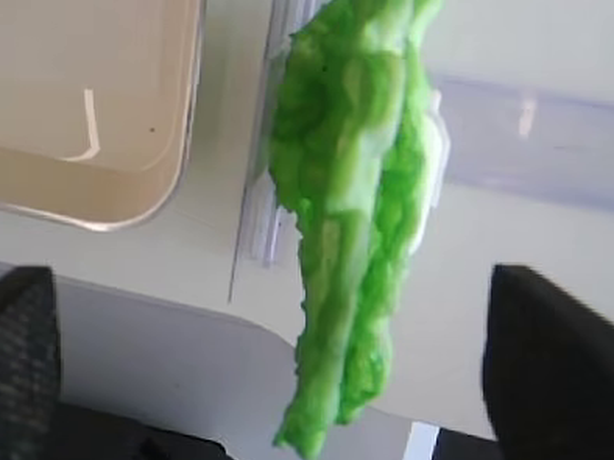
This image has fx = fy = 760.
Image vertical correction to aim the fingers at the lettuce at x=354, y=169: up
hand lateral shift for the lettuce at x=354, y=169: right by 14 mm
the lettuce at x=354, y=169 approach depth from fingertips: 7 mm
